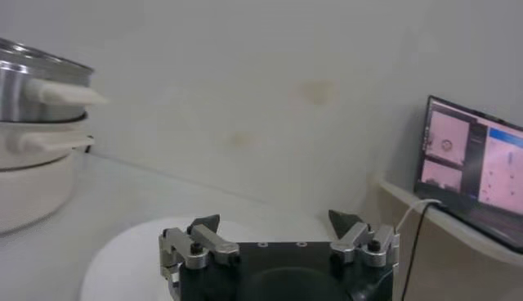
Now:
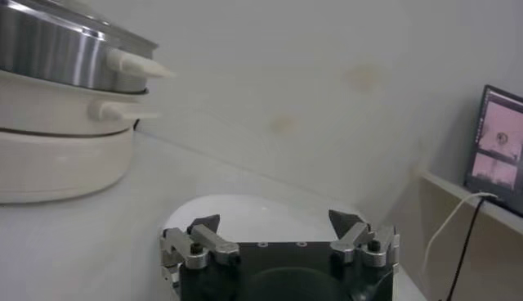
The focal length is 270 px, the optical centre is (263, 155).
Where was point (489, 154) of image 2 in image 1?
[436, 161]
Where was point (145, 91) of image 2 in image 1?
[84, 116]
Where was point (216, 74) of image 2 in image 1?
[171, 94]
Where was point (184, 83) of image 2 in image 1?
[138, 104]
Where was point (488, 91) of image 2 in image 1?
[431, 101]
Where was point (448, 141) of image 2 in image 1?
[400, 150]
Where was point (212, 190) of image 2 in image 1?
[164, 212]
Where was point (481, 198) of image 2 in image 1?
[426, 204]
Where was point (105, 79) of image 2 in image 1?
[29, 111]
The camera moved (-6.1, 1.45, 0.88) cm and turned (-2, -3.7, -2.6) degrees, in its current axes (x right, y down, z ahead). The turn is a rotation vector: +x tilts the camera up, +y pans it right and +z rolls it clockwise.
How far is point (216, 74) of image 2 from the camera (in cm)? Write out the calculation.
Same point in image 1: (171, 94)
Lens distortion: small
Without the rotation = (171, 94) rotated by (2, 3.7, 2.6) degrees = (192, 82)
Parallax in x = 192 - 216 = -24 px
Pixels from centre = 192 - 263 = -71 px
Depth = (focal length × move right - pixels from centre × move ahead) / parallax = (270 × (-6.1) - (-71) × 0.88) / (-24) = (-1647 - (-62.48)) / (-24) = -1584.52 / (-24) = 66.0 cm
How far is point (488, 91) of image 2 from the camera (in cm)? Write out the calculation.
Same point in image 1: (431, 101)
Lens distortion: small
Without the rotation = (431, 101) rotated by (2, 3.7, 2.6) degrees = (460, 97)
Parallax in x = 460 - 488 = -28 px
Pixels from centre = 460 - 263 = 197 px
Depth = (focal length × move right - pixels from centre × move ahead) / parallax = (270 × (-6.1) - 197 × 0.88) / (-28) = (-1647 - 173.36) / (-28) = -1820.36 / (-28) = 65.0 cm
